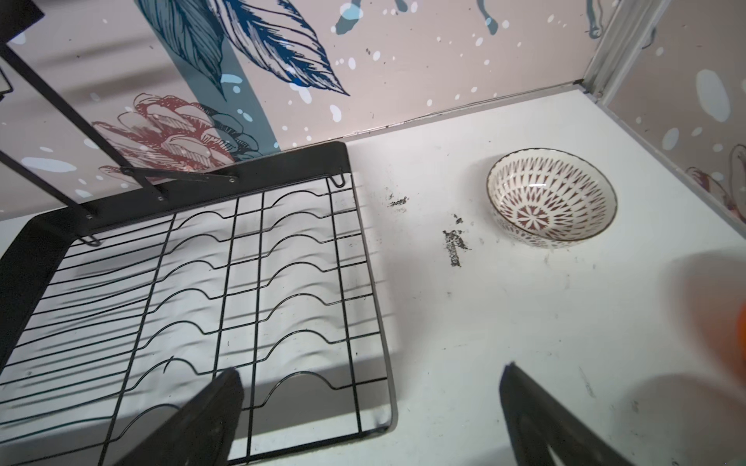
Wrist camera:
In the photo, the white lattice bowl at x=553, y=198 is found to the right of the gripper.
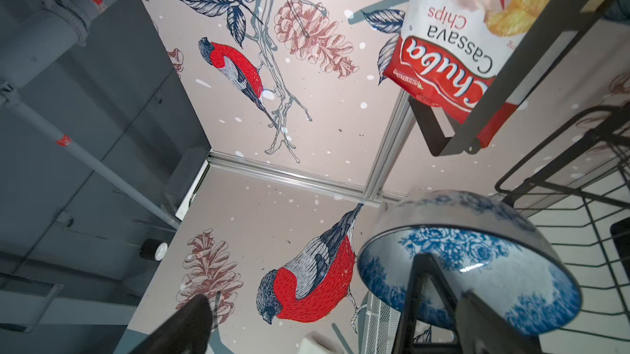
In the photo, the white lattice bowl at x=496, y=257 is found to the right of the gripper.
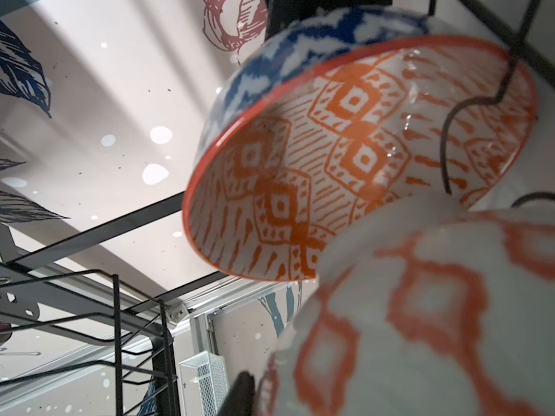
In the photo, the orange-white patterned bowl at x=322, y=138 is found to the right of the gripper.
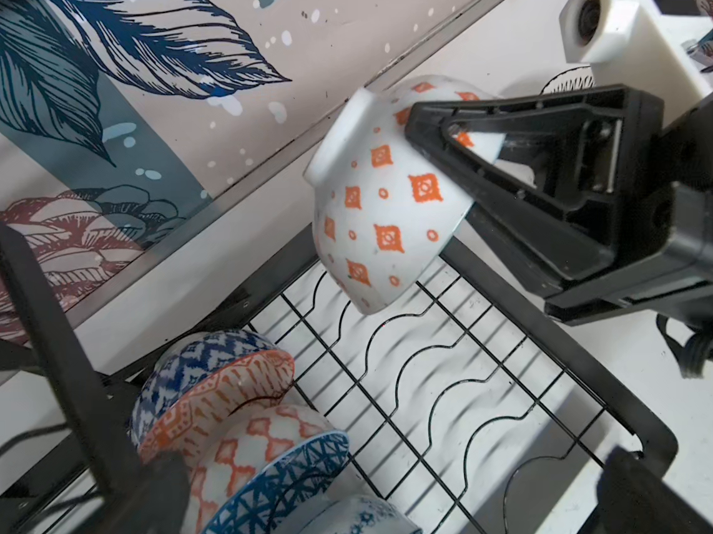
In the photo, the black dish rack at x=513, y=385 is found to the right of the gripper.
